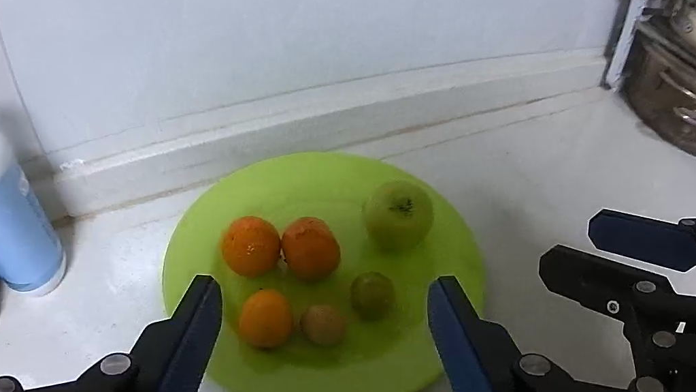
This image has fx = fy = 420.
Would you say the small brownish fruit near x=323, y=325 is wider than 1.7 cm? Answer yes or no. yes
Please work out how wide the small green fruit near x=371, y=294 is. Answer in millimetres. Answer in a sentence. In reality, the small green fruit near x=371, y=294 is 29 mm wide.
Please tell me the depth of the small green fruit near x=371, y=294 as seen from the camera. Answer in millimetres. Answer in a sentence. Looking through the camera, the small green fruit near x=371, y=294 is about 253 mm away.
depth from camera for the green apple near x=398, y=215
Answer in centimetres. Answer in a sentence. From the viewpoint of this photo, the green apple near x=398, y=215 is 27.7 cm away.
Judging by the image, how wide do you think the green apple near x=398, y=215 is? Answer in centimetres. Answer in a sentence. The real-world width of the green apple near x=398, y=215 is close to 4.9 cm.
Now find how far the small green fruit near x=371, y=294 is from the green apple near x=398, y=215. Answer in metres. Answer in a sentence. Between the green apple near x=398, y=215 and the small green fruit near x=371, y=294, the distance is 0.057 m.
